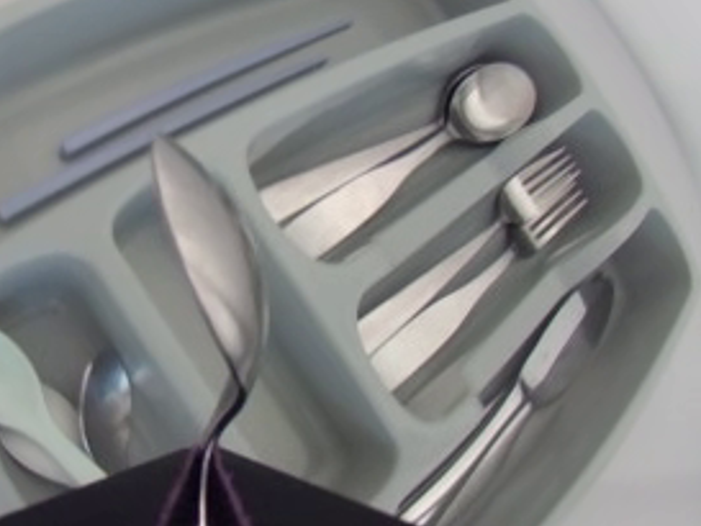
Ranking the surface at (183, 16) and the surface at (52, 29) by distance from the camera, which comes out farther? -> the surface at (183, 16)
Which one is closer up, the surface at (686, 75) or the surface at (466, 414)? -> the surface at (466, 414)
Depth estimate for the surface at (579, 132), please. (in centimetres) A rough figure will do. -> 32 cm
Depth of the surface at (630, 517) from the viewer? (in centimetres) A rough figure will do. -> 31 cm
Camera-to-surface at (514, 357) range? (in centimetres) A rough figure will do. -> 27 cm
